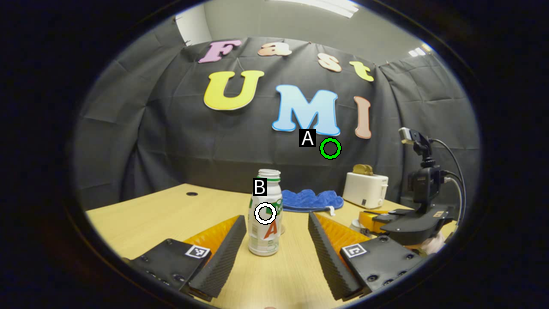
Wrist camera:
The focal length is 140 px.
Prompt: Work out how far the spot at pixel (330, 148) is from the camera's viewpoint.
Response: ~27.7 inches.

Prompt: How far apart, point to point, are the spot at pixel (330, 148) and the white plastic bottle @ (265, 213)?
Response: ~24.0 inches.

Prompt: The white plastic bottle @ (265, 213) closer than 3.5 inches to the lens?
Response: Nope.

